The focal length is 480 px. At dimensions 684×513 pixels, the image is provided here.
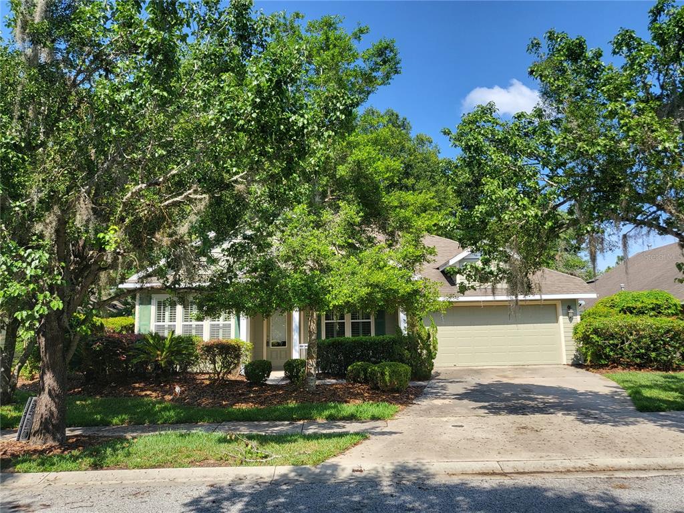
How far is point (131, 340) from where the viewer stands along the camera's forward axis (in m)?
14.2

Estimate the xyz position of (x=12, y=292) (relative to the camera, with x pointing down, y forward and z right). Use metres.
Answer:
(0.43, 5.70, -3.91)

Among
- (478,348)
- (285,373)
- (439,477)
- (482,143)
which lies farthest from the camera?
(478,348)

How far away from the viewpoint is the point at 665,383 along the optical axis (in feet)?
42.1

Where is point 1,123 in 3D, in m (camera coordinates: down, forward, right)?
(-1.93, 6.94, -4.93)

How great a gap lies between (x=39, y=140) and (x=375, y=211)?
9.01 metres

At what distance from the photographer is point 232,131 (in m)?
7.55

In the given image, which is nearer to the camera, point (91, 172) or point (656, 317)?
point (91, 172)

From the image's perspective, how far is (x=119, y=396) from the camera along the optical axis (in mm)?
11891

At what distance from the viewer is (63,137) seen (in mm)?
7500

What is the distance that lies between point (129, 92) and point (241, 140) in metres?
1.75

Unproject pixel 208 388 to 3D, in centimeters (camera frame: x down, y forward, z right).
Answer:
(350, 1274, -355)

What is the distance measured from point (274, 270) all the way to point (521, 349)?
12.1 meters

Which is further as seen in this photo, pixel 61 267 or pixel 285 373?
pixel 285 373

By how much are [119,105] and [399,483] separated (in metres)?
6.42

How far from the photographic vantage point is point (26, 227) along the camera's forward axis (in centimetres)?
705

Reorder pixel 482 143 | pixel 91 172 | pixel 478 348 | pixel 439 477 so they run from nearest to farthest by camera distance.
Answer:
pixel 439 477 < pixel 91 172 < pixel 482 143 < pixel 478 348

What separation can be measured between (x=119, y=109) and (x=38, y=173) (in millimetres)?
1521

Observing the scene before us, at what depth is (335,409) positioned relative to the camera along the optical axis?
9.95 metres

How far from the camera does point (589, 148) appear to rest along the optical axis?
823 centimetres

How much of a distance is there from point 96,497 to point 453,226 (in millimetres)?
7948

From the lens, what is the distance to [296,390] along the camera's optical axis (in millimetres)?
12422

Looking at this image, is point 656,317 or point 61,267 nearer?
point 61,267
